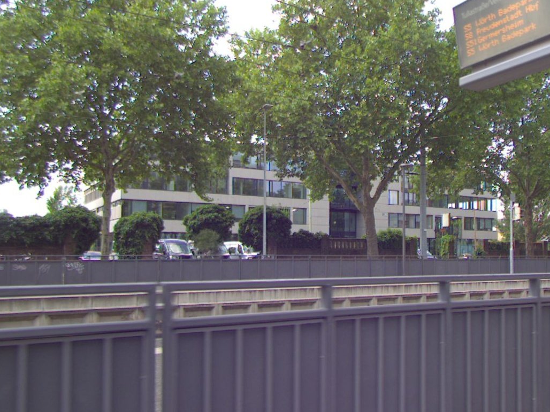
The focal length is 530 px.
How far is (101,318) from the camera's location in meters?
12.0

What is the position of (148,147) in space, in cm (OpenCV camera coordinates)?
(-601, -267, 2563)

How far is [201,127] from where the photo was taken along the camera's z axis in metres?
29.3

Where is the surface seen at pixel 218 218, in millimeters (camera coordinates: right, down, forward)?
(-3993, 883, 37396)

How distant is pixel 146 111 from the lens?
20566mm

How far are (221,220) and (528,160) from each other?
845 inches

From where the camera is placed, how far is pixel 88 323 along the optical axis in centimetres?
1102

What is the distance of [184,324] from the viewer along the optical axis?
11740mm

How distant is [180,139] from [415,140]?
1562 centimetres

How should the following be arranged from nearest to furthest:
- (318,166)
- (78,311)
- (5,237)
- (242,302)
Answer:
(78,311)
(242,302)
(5,237)
(318,166)

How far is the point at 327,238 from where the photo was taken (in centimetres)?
4219

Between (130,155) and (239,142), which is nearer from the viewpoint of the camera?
(130,155)

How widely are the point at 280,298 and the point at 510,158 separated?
38.1 meters

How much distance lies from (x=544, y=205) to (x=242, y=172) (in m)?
42.9

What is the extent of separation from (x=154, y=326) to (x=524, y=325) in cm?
972

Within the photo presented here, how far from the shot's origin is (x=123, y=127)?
25288 millimetres

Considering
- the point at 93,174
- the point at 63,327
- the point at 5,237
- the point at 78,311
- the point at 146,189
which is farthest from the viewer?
the point at 146,189

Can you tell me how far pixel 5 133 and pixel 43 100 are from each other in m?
5.88

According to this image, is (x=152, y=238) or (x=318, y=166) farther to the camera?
(x=318, y=166)

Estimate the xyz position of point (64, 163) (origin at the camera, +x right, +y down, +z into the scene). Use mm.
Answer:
(-11169, -2164, 28630)

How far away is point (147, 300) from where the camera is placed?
12519 millimetres

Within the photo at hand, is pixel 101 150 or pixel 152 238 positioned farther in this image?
pixel 152 238

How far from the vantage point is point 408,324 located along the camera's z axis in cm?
688
